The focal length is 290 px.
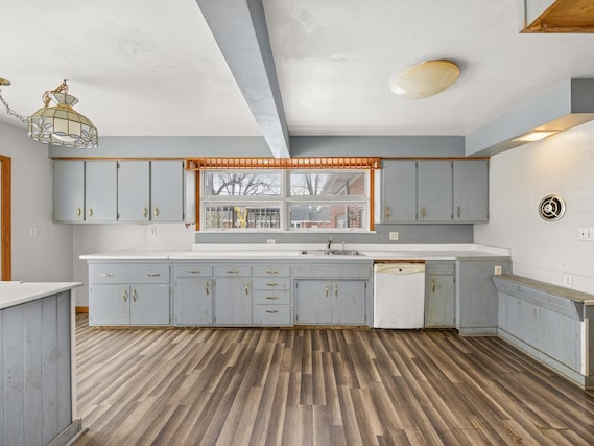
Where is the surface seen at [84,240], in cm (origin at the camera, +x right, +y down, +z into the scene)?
(-302, 25, 426)

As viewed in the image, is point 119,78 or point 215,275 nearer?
point 119,78

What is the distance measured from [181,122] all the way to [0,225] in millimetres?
2246

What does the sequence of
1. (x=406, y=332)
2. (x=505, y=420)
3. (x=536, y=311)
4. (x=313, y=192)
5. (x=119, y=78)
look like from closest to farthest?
(x=505, y=420), (x=119, y=78), (x=536, y=311), (x=406, y=332), (x=313, y=192)

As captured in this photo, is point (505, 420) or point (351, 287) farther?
point (351, 287)

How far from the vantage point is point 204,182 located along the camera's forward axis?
165 inches

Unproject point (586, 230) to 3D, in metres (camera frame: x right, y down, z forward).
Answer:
(2.46, 0.06, 2.41)

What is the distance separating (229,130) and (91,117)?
1.42 metres

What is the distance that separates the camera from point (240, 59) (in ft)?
5.31

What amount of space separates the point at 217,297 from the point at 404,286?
2.24 m

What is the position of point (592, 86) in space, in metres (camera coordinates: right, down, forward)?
(2.31, -1.07, 2.20)

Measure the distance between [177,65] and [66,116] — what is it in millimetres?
897

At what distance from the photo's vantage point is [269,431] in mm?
1852

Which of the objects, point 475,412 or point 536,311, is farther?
point 536,311

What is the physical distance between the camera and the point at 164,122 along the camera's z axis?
3344 millimetres

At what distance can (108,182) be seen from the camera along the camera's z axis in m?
3.90

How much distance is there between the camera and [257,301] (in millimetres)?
3550

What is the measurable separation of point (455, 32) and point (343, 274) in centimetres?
253

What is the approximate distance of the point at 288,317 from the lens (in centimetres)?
353

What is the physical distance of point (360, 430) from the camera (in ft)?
6.03

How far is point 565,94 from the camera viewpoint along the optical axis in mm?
2261

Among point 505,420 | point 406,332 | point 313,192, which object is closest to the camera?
point 505,420

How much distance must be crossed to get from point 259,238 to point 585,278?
3.47 meters
